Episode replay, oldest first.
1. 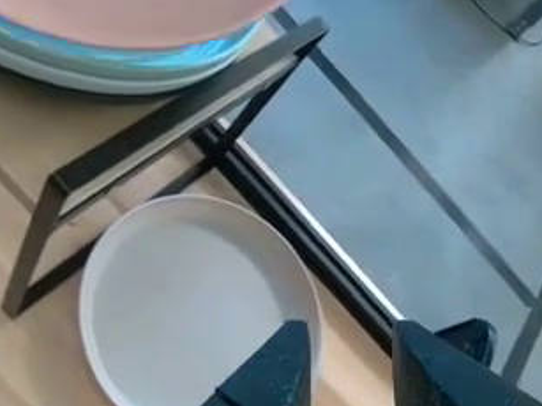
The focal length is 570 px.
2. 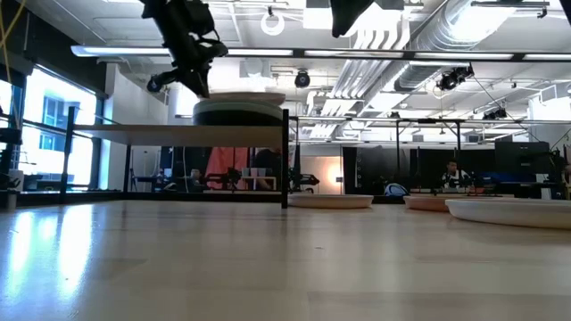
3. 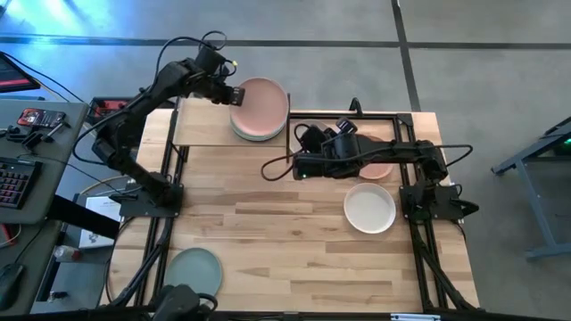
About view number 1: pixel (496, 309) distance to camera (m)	1.92
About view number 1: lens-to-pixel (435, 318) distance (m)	1.76
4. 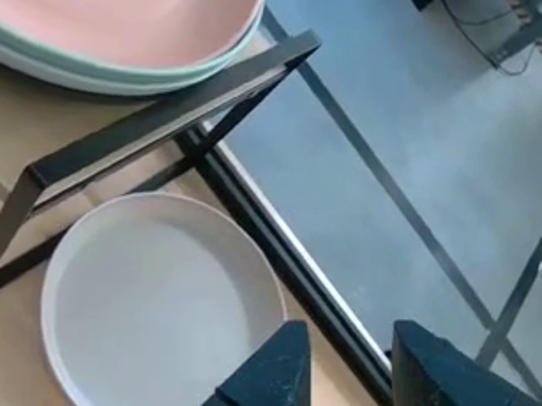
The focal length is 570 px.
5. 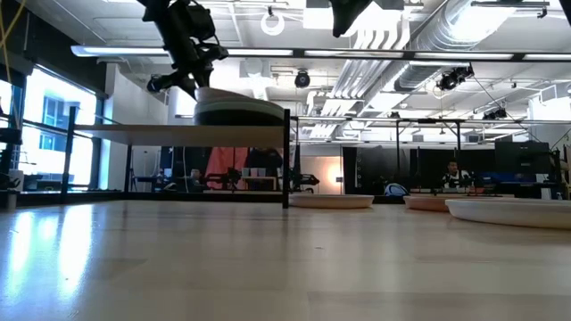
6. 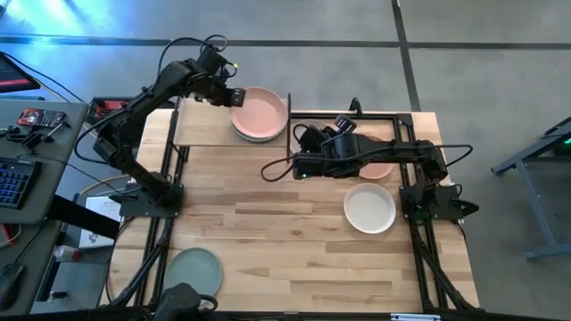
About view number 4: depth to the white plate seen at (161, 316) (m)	0.42
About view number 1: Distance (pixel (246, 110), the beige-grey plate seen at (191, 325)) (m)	0.16
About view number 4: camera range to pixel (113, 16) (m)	0.28
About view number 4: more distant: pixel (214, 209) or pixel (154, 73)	pixel (214, 209)
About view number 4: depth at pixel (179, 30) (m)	0.29
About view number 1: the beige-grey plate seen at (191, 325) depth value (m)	0.42
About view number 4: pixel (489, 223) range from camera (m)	2.33
